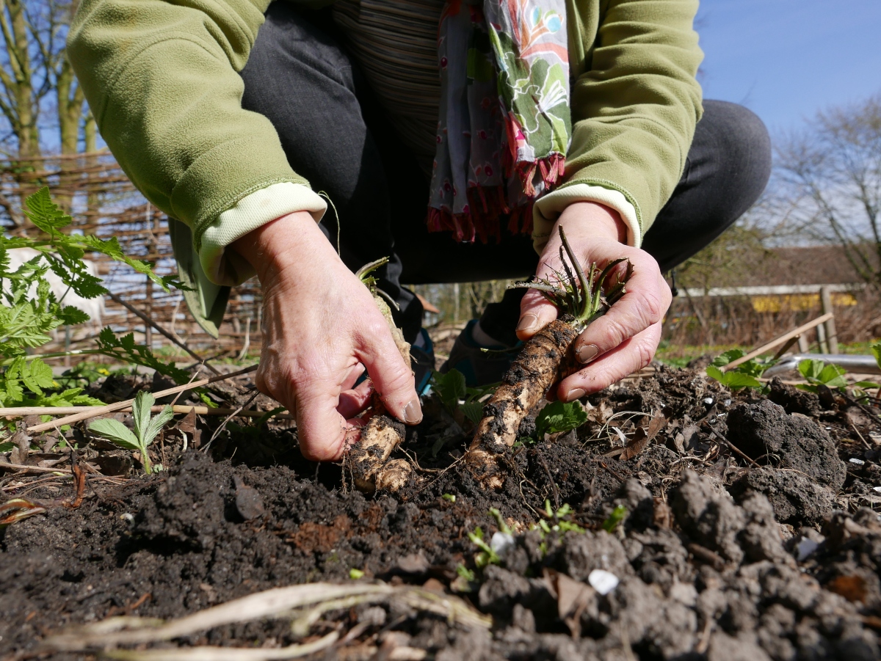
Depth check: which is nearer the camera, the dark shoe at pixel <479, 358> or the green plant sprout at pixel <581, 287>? The green plant sprout is closest.
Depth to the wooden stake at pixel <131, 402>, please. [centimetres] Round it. Roughly 49 cm.
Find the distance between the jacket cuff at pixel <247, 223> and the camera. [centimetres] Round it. Its depth is about 45 cm.
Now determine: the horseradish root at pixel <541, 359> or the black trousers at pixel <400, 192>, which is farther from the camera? The black trousers, by depth.
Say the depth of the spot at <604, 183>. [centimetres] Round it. Roughly 54 cm from the viewpoint.
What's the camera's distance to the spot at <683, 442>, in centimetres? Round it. 48 cm.
